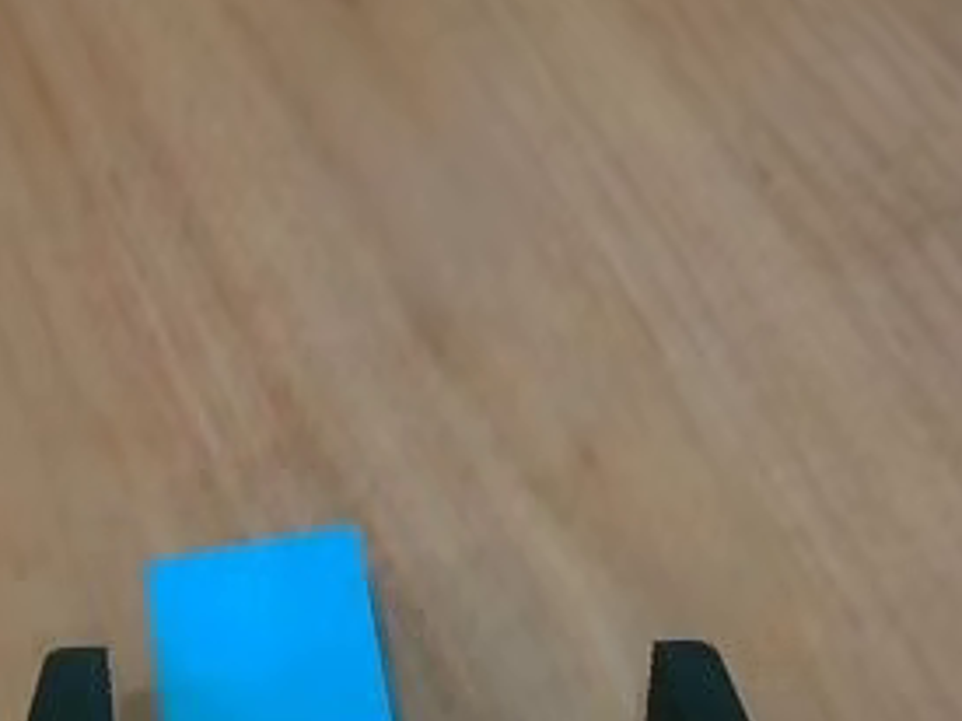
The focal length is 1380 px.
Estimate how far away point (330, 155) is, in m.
0.254
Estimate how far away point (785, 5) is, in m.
0.259
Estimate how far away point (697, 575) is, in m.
0.211
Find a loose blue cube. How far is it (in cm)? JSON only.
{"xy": [278, 666], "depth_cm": 18.1}
